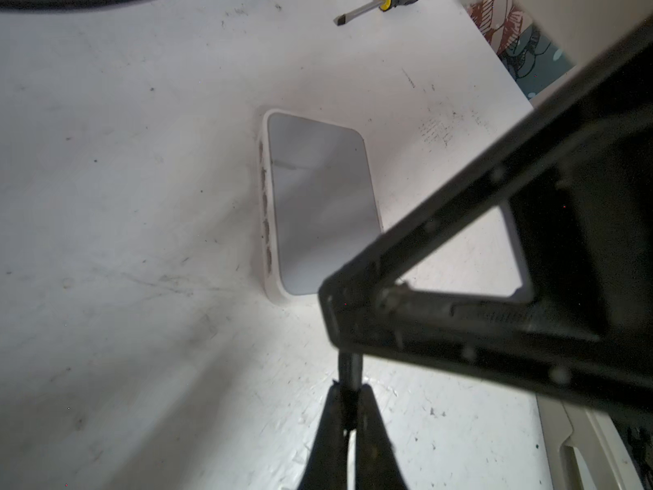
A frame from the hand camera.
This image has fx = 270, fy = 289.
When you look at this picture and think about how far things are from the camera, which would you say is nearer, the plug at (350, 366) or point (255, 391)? The plug at (350, 366) is closest.
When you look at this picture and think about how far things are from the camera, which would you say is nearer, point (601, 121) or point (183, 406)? Point (601, 121) is closest.
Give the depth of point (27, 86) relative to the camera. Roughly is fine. Maybe 5 inches.
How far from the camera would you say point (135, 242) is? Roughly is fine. Somewhere near 5 inches.
